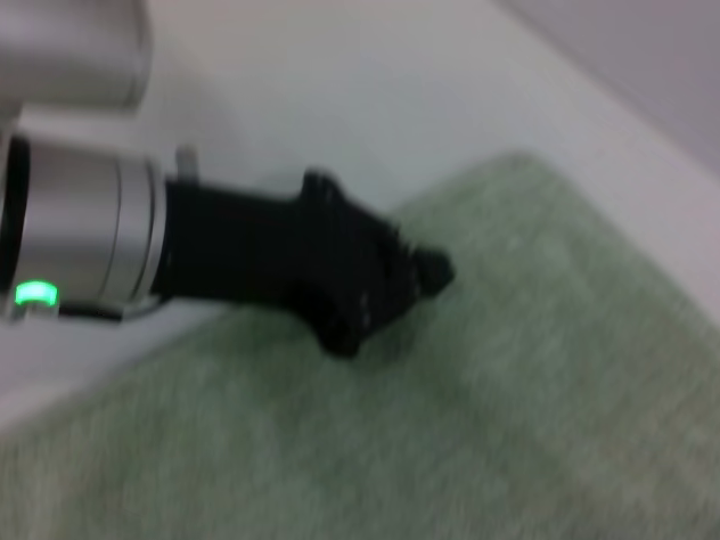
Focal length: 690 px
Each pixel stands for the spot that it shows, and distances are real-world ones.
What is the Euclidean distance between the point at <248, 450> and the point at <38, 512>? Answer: 0.090 m
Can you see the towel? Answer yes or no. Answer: yes
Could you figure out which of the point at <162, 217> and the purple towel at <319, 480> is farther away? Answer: can't see any purple towel
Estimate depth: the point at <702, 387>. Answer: 0.338 m
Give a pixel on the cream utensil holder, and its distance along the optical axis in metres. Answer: not in frame
